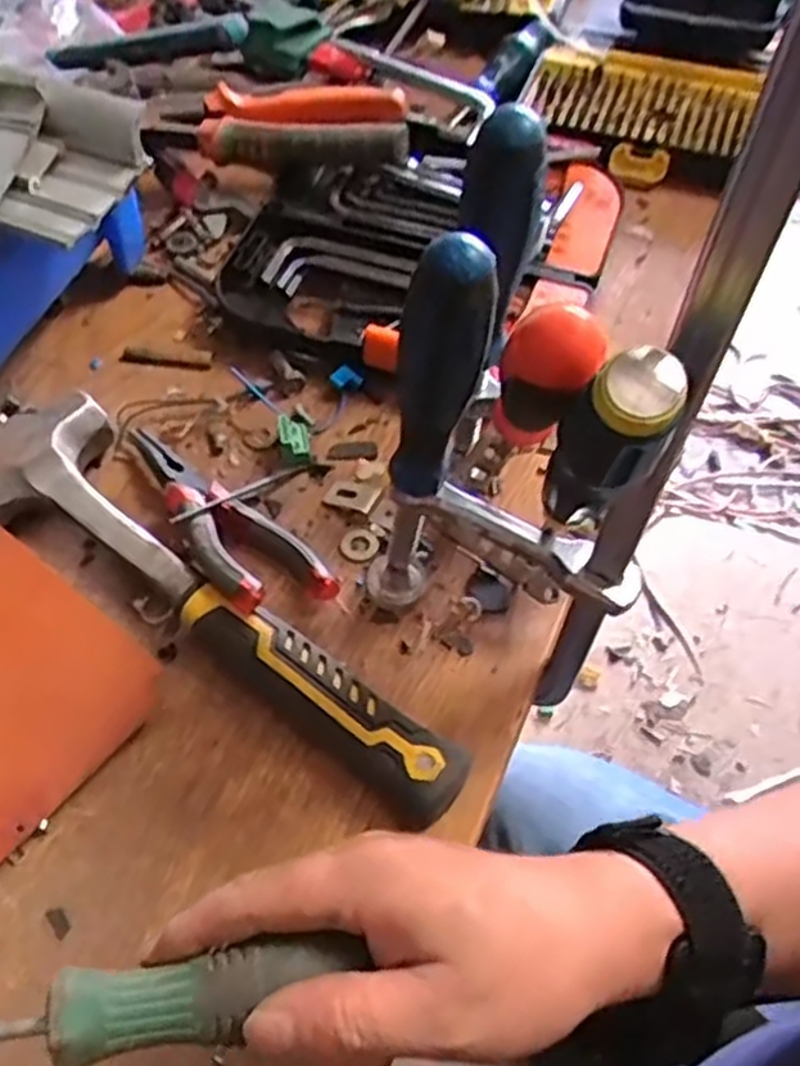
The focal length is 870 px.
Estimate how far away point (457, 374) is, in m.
0.341
